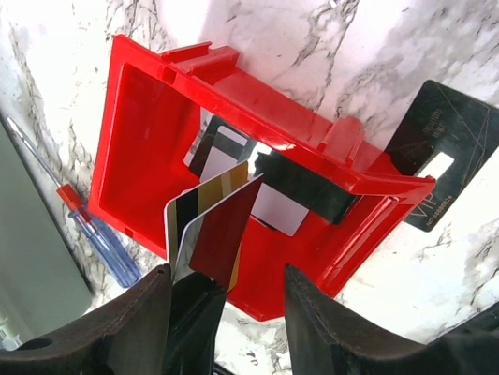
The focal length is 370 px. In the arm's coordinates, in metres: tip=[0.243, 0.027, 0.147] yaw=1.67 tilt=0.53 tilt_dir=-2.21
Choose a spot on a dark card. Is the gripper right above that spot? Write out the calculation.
Dark card: at (446, 126)
Where the gripper would land: (311, 169)
Offset right in the picture ≈ 0.076 m
Offset up in the picture ≈ 0.034 m
Picture right, in the arm's axes = (cos(yaw), sin(yaw)) = (cos(1.67), sin(1.67)) = (-0.099, 0.995)
Picture up, in the arm's axes = (-sin(yaw), cos(yaw)) = (-0.995, -0.099)
Move = offset right × picture right + offset up × picture up = 0.076 × (-0.099, 0.995) + 0.034 × (-0.995, -0.099) = (-0.041, 0.072) m
Target = tip + move = (0.243, 0.027) + (-0.041, 0.072) = (0.202, 0.099) m
Length of the move = √((-0.041)² + 0.072²) = 0.083 m
Lined up (within 0.02 m)? 0.083 ≥ 0.02, so no
